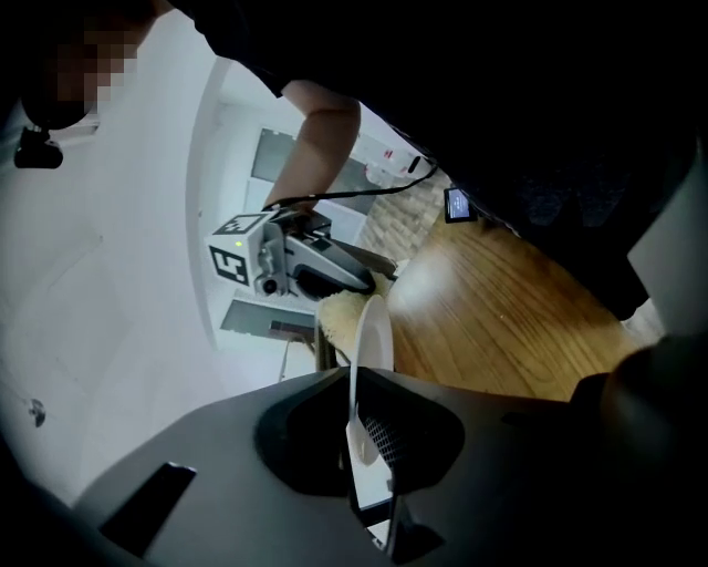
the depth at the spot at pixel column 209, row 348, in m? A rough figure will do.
2.05 m.
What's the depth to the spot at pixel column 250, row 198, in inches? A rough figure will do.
103 in.
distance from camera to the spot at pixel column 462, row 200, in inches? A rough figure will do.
17 in.
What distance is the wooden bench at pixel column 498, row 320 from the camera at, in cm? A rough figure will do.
33 cm.
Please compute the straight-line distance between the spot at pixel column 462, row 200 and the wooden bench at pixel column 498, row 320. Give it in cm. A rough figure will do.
36 cm.
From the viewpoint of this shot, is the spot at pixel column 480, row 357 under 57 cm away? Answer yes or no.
Yes.
